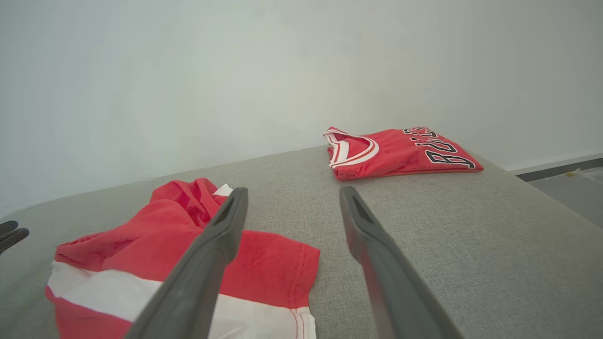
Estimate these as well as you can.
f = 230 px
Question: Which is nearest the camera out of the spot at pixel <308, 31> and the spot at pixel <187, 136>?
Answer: spot at pixel <308, 31>

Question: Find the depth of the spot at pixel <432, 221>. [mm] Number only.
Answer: 258

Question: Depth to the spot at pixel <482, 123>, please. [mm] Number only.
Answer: 674

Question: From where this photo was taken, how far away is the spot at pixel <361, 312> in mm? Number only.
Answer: 189

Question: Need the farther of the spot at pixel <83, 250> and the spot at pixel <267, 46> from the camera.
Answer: spot at pixel <267, 46>

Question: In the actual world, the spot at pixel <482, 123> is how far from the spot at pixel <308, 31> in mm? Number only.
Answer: 566

